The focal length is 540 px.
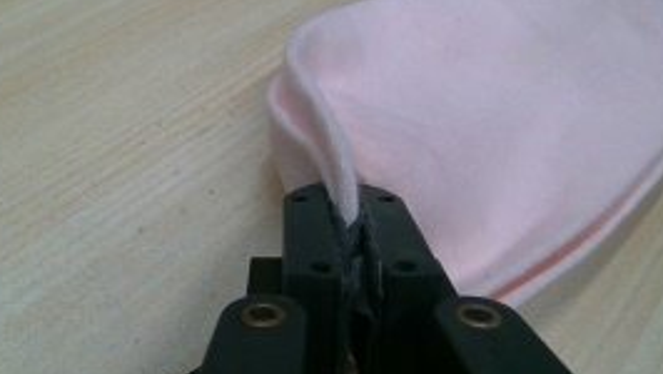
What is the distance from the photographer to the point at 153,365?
97 millimetres

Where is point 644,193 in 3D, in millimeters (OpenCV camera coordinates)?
(75, 2, 136)

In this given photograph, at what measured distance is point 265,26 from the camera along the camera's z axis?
0.502ft

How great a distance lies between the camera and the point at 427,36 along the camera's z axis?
15.2cm

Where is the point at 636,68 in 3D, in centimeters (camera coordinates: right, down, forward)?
(8.9, -3.5, 16.6)

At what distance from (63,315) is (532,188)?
101 mm

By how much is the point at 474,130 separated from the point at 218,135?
61 mm

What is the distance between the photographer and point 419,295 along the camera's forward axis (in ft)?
0.244

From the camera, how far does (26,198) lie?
0.110 metres

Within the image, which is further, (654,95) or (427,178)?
(654,95)

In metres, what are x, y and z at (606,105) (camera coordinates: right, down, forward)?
(0.073, -0.022, 0.151)

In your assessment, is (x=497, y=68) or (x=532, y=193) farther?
(x=497, y=68)

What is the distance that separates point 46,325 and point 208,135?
55 millimetres

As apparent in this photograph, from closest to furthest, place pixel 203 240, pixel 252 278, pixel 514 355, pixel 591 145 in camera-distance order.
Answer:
1. pixel 514 355
2. pixel 252 278
3. pixel 203 240
4. pixel 591 145

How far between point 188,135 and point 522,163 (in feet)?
0.256

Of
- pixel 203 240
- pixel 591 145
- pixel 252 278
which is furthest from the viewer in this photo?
pixel 591 145

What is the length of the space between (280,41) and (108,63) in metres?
0.046

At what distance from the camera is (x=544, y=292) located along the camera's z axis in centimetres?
10.8

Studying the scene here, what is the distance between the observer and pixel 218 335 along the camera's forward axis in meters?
0.064

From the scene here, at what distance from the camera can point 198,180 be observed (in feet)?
0.396

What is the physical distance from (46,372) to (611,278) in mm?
121

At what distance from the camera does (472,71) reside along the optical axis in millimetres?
146
